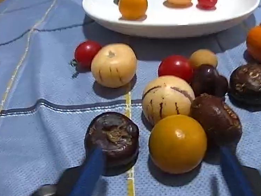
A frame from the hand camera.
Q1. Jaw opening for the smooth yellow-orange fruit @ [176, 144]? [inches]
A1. 1.4 inches

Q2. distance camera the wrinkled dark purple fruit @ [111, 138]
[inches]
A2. 5.5 inches

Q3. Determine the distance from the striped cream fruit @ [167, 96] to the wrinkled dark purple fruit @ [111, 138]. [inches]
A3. 1.9 inches

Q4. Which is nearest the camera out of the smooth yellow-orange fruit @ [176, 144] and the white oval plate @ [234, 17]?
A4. The smooth yellow-orange fruit

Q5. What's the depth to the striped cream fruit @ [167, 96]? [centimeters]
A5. 14.8 centimeters

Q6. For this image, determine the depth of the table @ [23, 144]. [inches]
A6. 6.2 inches

